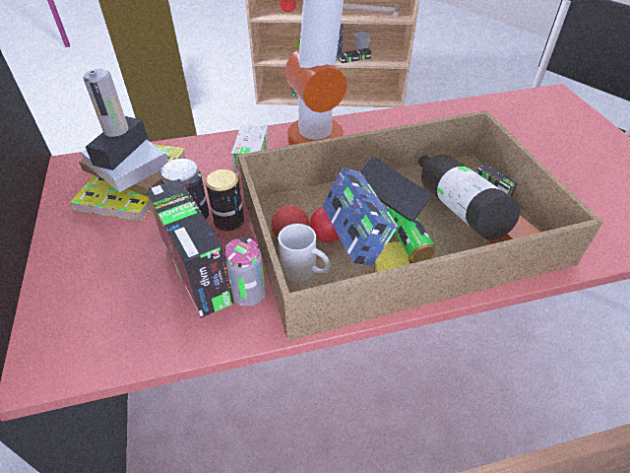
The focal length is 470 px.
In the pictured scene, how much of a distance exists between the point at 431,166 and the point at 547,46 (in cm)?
110.2

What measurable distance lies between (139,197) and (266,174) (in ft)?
0.947

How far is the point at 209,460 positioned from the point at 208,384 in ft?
0.779

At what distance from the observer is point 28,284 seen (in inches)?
36.19

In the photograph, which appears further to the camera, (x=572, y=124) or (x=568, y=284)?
(x=572, y=124)

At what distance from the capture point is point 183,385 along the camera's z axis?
1.530 meters

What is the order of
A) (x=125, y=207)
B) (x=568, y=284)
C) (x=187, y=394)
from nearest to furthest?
(x=568, y=284) < (x=125, y=207) < (x=187, y=394)

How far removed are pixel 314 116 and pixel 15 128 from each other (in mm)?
660

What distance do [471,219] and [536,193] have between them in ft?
0.741

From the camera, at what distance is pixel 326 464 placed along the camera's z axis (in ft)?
4.465

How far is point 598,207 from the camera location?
1.069 m

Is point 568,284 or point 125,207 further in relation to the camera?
point 125,207

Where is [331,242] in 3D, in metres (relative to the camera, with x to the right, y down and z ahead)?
(0.034, 0.013, 0.990)

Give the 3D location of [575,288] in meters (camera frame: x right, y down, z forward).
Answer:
(0.512, 0.102, 0.932)

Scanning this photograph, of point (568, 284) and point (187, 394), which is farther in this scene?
point (187, 394)

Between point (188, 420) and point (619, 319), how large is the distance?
5.009 ft

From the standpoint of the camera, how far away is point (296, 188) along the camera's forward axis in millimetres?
1110

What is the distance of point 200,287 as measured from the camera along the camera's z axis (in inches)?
31.85

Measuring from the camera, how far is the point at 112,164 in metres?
1.017

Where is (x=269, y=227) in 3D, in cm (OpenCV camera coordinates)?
(-9.9, -2.0, 102.3)

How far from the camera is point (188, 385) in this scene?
1.530 meters

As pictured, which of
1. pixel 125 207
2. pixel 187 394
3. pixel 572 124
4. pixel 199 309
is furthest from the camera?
pixel 187 394

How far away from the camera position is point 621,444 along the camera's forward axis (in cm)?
61.4
